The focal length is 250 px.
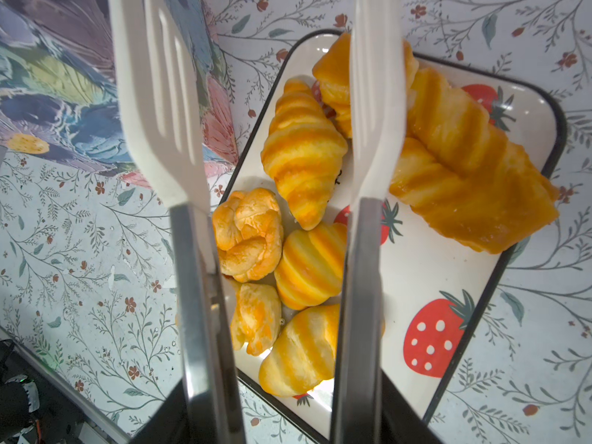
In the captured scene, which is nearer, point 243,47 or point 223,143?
point 223,143

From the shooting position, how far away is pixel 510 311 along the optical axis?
8.88 inches

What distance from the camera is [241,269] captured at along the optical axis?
232 mm

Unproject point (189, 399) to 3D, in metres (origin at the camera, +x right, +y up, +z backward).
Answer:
(-0.024, -0.037, -0.056)

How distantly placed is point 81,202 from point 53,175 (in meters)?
0.077

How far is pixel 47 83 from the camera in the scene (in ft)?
0.430

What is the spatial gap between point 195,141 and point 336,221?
200 mm

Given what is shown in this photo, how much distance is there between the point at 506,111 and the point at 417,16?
130 millimetres

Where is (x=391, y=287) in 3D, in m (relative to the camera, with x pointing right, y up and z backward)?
(0.092, -0.059, -0.245)

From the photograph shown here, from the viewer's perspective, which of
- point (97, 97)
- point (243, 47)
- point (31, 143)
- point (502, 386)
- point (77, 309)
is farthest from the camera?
point (77, 309)

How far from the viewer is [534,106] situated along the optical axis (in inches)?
8.72

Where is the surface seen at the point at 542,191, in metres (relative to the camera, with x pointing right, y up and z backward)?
(0.173, 0.020, -0.181)

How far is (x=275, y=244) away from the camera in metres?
0.231

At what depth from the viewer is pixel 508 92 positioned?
0.227 m

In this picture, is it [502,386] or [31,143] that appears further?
[502,386]

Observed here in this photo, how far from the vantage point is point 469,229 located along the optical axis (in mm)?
202

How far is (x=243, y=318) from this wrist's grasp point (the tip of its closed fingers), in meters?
0.146

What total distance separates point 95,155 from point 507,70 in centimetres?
38.0

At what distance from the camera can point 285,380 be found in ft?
0.742

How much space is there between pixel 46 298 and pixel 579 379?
61.2cm

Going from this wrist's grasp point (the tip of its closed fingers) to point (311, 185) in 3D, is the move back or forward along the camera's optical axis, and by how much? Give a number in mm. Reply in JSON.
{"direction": "forward", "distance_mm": 125}

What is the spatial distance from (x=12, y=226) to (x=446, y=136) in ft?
2.019

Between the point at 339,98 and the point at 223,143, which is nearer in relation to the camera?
the point at 339,98

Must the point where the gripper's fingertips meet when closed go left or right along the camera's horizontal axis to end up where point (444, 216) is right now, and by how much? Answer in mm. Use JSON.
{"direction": "right", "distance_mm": 127}

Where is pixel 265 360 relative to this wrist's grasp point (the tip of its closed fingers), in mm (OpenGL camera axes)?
(-26, -79, -151)

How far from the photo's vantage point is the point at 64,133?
0.555 ft

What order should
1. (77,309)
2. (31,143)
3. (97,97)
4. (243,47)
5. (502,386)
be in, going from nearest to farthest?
(97,97), (31,143), (502,386), (243,47), (77,309)
